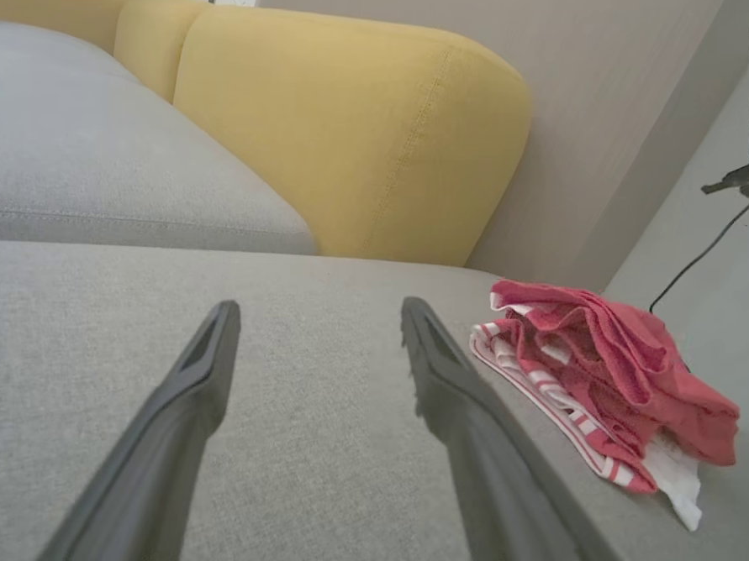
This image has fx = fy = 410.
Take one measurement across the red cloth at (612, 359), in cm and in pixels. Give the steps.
True span ≈ 20.4 cm
Edges: (507, 279), (734, 453)
Span in the image = √((734 - 507)² + (453 - 279)²) = 286 px
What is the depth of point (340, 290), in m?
0.37
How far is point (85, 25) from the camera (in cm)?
215.3
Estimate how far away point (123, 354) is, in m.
0.21
